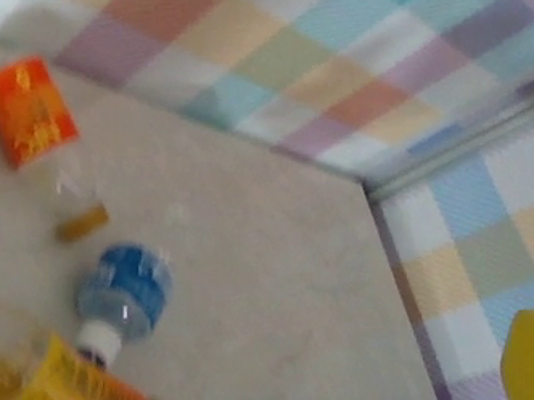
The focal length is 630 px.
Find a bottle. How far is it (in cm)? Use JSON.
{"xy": [119, 301], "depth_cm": 46.1}
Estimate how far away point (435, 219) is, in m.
0.943
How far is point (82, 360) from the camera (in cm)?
41.2
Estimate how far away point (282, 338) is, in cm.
64.9
